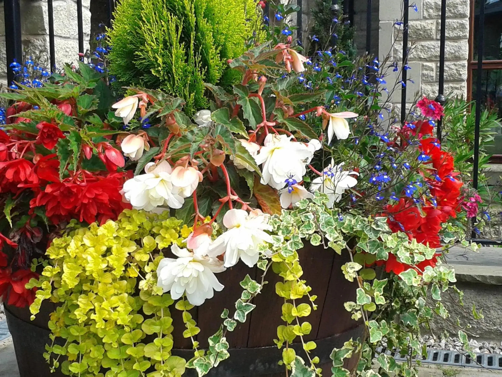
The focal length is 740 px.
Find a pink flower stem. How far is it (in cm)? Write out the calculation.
Pixel: (227, 185)
Endpoints: (222, 164), (232, 208)
Size in the image = sqrt((232 - 222)^2 + (208 - 164)^2) = 45 px
True size: about 6.6 cm
Depth = focal length * true size / size in the image = 740 * 6.6 / 45 = 108.5 cm
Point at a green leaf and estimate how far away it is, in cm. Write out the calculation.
Pixel: (248, 106)
Endpoints: (237, 85), (257, 124)
Size in the image = sqrt((257 - 237)^2 + (124 - 85)^2) = 44 px
True size: about 6.9 cm
Depth = focal length * true size / size in the image = 740 * 6.9 / 44 = 116.0 cm
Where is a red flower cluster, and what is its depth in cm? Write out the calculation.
Pixel: (432, 205)
Endpoints: (411, 267), (441, 107)
Size in the image = sqrt((441 - 411)^2 + (267 - 107)^2) = 163 px
True size: about 27.8 cm
Depth = focal length * true size / size in the image = 740 * 27.8 / 163 = 126.2 cm
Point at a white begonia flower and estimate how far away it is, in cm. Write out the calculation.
Pixel: (189, 275)
Endpoints: (157, 268), (223, 285)
Size in the image = sqrt((223 - 157)^2 + (285 - 268)^2) = 68 px
True size: about 9.5 cm
Depth = focal length * true size / size in the image = 740 * 9.5 / 68 = 103.4 cm
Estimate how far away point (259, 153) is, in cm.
111.6
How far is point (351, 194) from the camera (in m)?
1.250
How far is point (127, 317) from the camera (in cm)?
107.7
